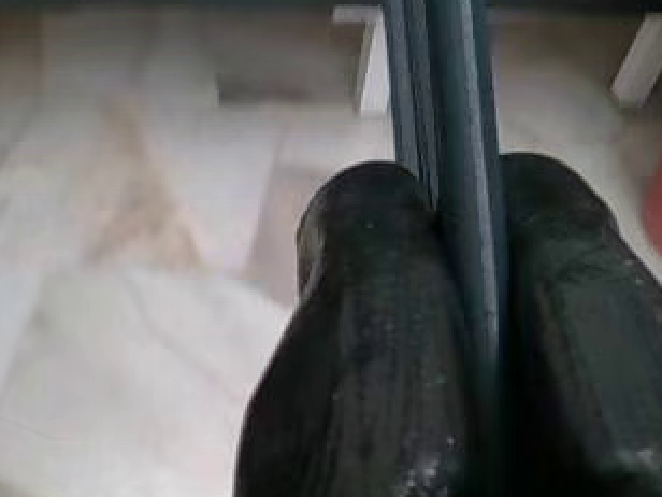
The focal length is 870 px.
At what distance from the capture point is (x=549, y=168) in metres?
0.09

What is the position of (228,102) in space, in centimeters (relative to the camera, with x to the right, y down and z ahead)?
(-13.5, -19.3, 113.5)

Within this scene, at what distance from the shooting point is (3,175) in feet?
3.28

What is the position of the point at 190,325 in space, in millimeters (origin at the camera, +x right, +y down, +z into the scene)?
(-146, 80, 898)

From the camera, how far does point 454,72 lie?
0.263 ft

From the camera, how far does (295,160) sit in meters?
1.08

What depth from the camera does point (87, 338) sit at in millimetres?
872

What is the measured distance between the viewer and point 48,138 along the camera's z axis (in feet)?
3.44

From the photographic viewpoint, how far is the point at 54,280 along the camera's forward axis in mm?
913

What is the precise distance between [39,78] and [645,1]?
744 millimetres

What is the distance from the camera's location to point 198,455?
0.81m

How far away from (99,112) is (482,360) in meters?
1.08

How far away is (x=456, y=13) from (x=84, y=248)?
0.91 m

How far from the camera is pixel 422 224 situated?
0.08 meters

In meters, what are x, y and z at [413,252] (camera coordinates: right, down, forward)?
(0.007, 0.000, 0.072)

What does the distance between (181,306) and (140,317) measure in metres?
0.04
